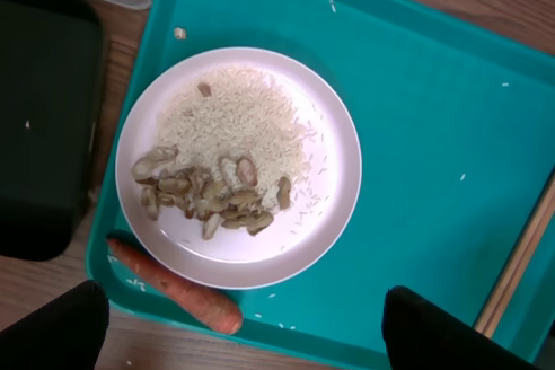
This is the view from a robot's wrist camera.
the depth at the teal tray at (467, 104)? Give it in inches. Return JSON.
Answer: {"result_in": 11.9}
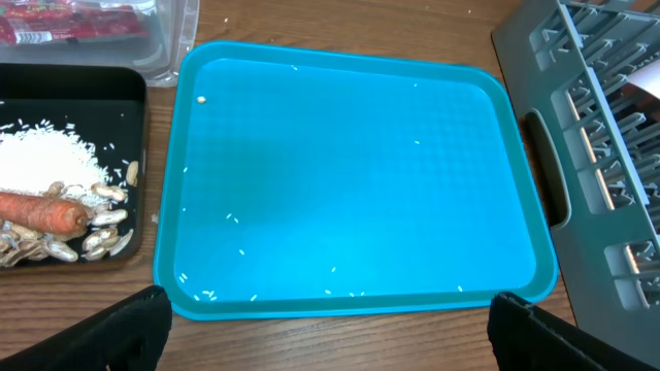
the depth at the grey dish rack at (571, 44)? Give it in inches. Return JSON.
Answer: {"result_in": 15.1}
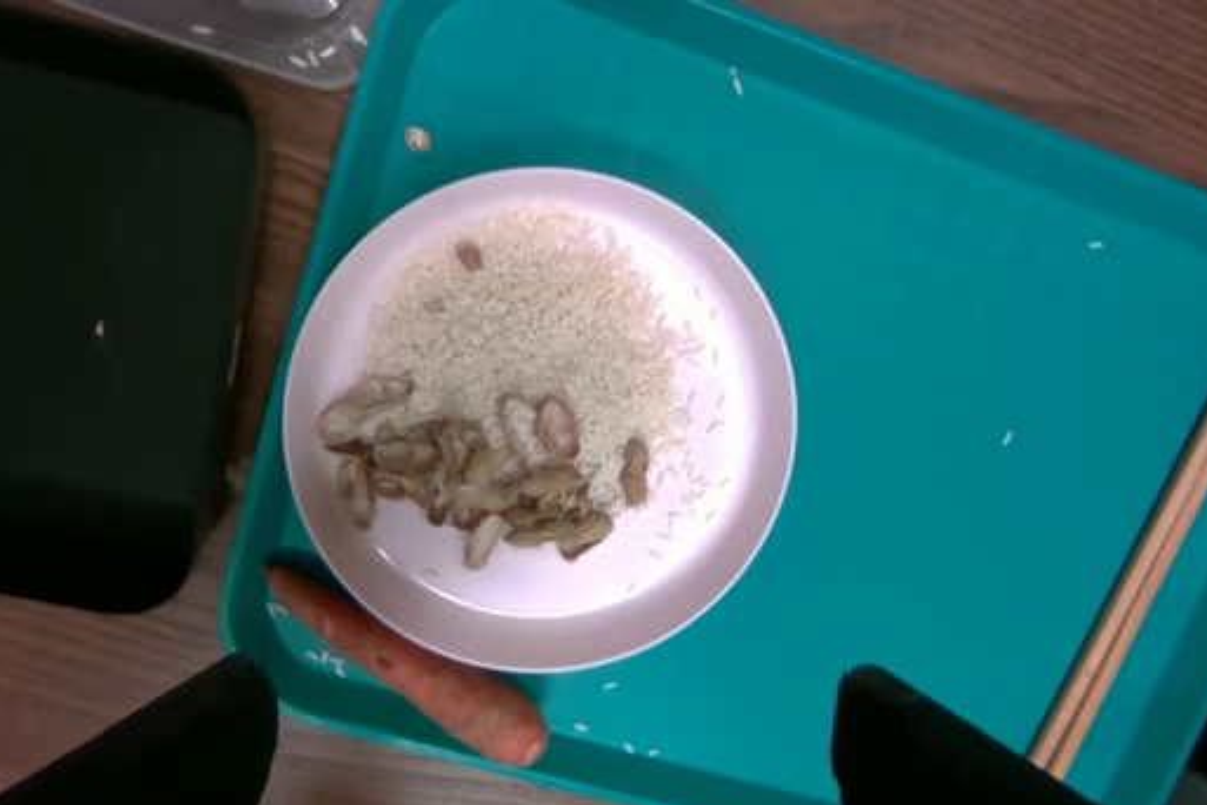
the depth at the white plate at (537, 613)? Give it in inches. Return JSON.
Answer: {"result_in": 12.2}
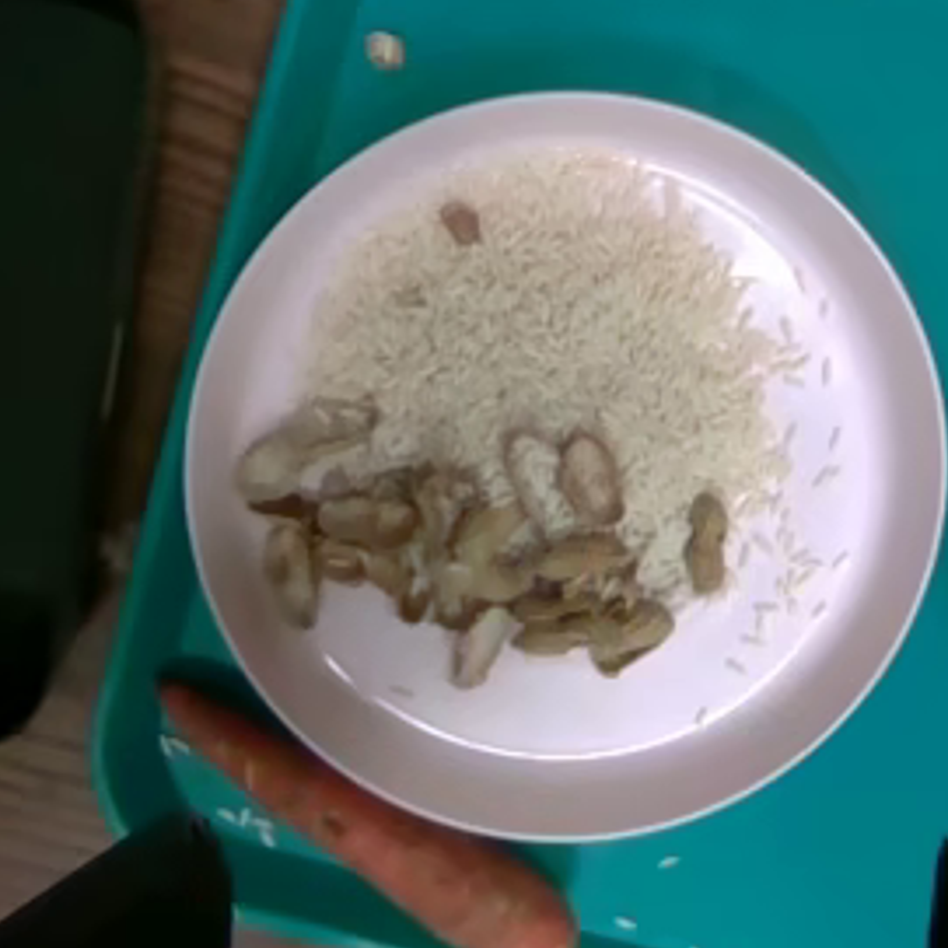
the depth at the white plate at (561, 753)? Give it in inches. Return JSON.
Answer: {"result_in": 12.2}
